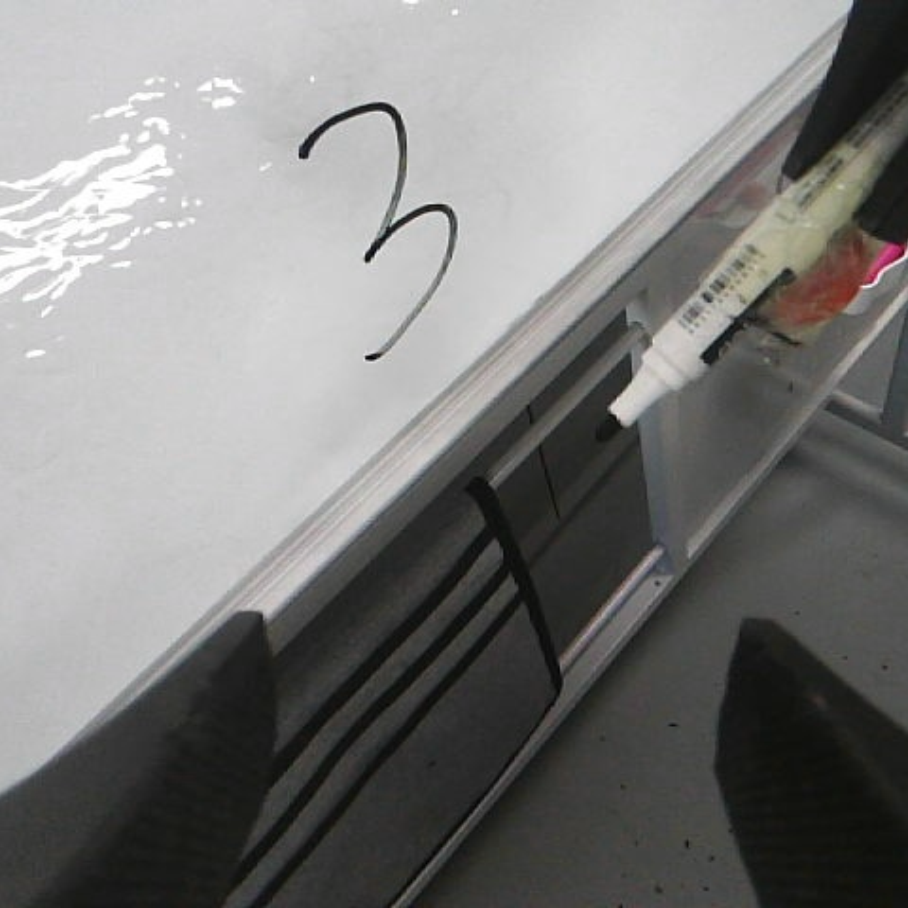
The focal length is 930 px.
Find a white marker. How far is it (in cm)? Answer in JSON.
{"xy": [787, 237], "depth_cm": 20.2}
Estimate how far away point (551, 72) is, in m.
0.394
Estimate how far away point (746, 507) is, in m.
1.285
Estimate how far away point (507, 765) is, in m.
0.692
